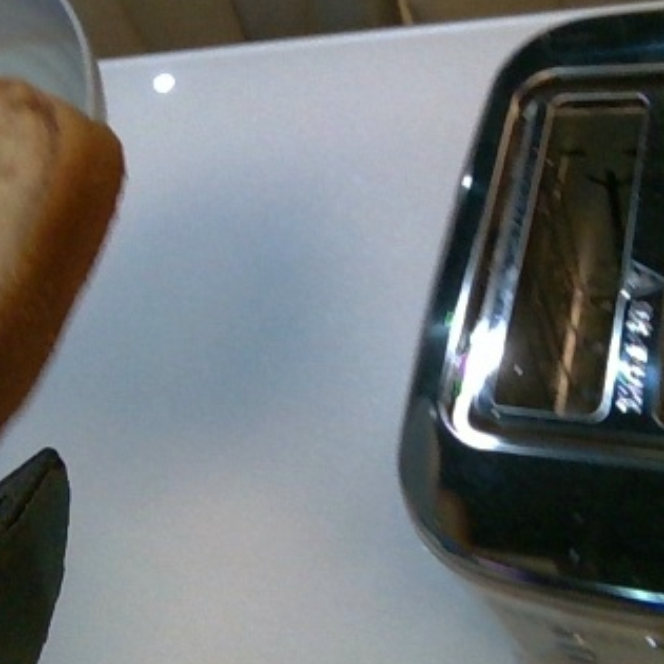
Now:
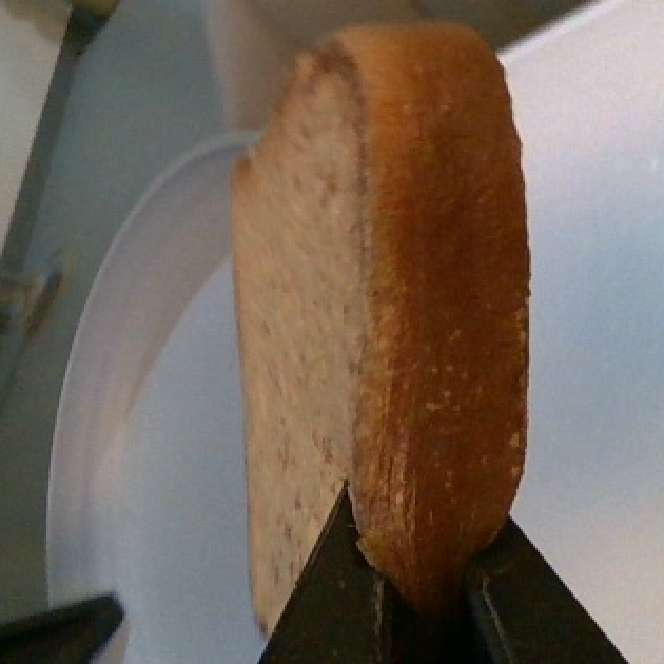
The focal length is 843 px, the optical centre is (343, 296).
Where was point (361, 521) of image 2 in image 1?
on the gripper
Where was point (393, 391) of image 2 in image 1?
moved
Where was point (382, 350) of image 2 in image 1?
moved
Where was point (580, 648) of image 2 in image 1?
on the gripper
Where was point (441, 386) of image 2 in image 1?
moved
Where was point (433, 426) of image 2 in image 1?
moved
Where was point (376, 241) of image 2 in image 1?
moved
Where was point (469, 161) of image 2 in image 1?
moved
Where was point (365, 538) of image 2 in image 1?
on the gripper
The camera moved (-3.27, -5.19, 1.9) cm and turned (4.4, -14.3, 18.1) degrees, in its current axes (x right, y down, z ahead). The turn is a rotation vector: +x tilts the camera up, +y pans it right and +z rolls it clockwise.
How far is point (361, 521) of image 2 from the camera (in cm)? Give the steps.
Same point in image 1: it moves with the camera, so can't triangulate
Depth ≈ 8.1 cm
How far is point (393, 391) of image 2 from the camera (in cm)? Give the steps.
Same point in image 1: it moved, so can't triangulate
Depth ≈ 7.8 cm
